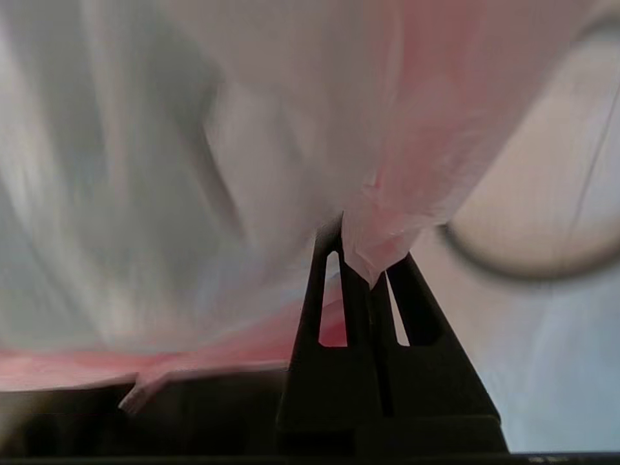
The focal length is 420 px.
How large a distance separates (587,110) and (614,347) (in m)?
0.309

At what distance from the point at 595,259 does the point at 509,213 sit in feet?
0.368

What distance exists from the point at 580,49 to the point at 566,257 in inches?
8.13

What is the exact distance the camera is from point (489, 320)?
1.550 feet

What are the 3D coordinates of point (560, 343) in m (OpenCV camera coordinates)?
(0.301, 0.134, 0.486)

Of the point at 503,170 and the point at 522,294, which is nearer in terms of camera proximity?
the point at 503,170

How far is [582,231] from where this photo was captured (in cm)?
40.3

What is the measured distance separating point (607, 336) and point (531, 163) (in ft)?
0.860

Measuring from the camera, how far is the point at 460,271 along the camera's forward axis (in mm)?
439

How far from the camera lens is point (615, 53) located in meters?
0.316

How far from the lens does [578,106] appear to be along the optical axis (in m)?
0.339

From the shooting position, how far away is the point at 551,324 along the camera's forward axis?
1.543 feet

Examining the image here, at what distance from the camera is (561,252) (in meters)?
0.418

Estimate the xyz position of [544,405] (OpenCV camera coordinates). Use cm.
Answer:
(31.6, 23.3, 54.5)

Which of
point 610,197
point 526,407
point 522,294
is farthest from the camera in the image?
point 526,407

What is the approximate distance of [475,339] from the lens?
0.488 m

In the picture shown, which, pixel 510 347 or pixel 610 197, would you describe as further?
pixel 510 347

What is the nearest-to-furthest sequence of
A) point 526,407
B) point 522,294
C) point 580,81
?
point 580,81 < point 522,294 < point 526,407

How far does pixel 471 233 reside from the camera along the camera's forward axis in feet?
1.352

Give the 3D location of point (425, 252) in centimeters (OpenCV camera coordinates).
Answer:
(12.0, 2.1, 43.0)

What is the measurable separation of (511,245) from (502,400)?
0.801ft

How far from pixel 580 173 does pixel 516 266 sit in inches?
4.42

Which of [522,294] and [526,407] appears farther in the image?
[526,407]
